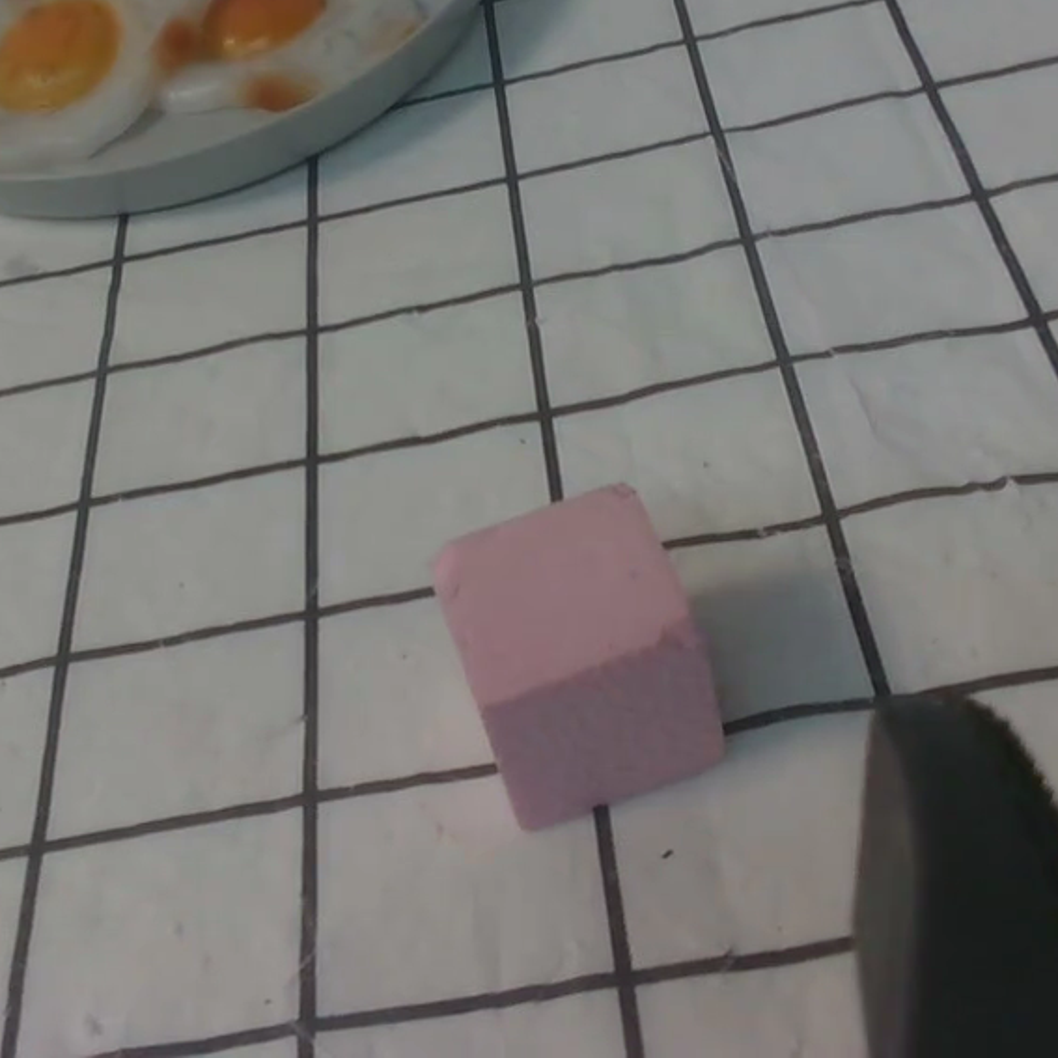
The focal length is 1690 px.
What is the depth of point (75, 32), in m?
0.455
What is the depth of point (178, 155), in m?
0.400
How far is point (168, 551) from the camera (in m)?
0.334
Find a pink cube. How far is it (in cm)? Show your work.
Pixel: (558, 584)
Edge pixels: (532, 513), (632, 794)
Size in the image = √((632 - 532)² + (794 - 513)²) = 298 px
Actual size ≈ 4.7 cm
Depth = focal length · actual size / size in the image = 1690 · 4.7 / 298 = 26.7 cm
